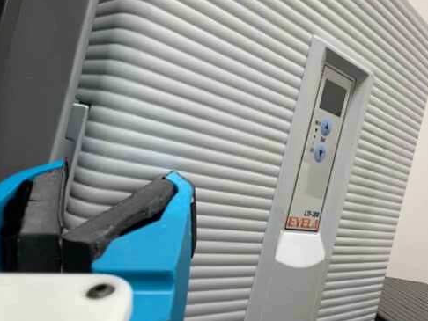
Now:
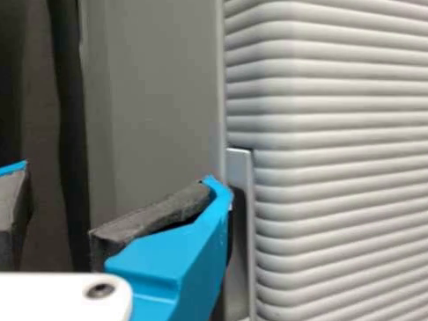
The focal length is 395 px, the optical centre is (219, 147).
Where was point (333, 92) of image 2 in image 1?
[179, 80]
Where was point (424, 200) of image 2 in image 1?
[241, 198]
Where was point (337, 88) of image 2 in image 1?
[184, 77]
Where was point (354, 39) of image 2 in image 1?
[208, 43]
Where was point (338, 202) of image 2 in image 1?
[162, 174]
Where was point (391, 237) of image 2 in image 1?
[204, 219]
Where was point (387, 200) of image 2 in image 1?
[207, 186]
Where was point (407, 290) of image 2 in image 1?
[208, 271]
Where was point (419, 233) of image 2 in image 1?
[230, 224]
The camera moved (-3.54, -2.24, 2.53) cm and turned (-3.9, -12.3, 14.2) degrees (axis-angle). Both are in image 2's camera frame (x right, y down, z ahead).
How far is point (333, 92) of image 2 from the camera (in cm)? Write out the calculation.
Same point in image 1: (179, 80)
Lens distortion: small
Corrected for the turn = (179, 80) rotated by (3.9, 12.3, -14.2) degrees = (245, 54)
Parallax in x = 245 − 333 = -88 px
Pixels from centre = 245 − 219 = 26 px
Depth = (focal length × move right − pixels from centre × move ahead) ÷ parallax = (395 × (-3.54) − 26 × 2.53) ÷ (-88) = (-1398.3 − 65.78) ÷ (-88) = -1464.08 ÷ (-88) = 16.6 cm
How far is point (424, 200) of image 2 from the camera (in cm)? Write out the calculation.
Same point in image 1: (241, 198)
Lens distortion: small
Corrected for the turn = (241, 198) rotated by (3.9, 12.3, -14.2) degrees = (336, 155)
Parallax in x = 336 − 424 = -88 px
Pixels from centre = 336 − 219 = 117 px
Depth = (focal length × move right − pixels from centre × move ahead) ÷ parallax = (395 × (-3.54) − 117 × 2.53) ÷ (-88) = (-1398.3 − 296.01) ÷ (-88) = -1694.31 ÷ (-88) = 19.3 cm
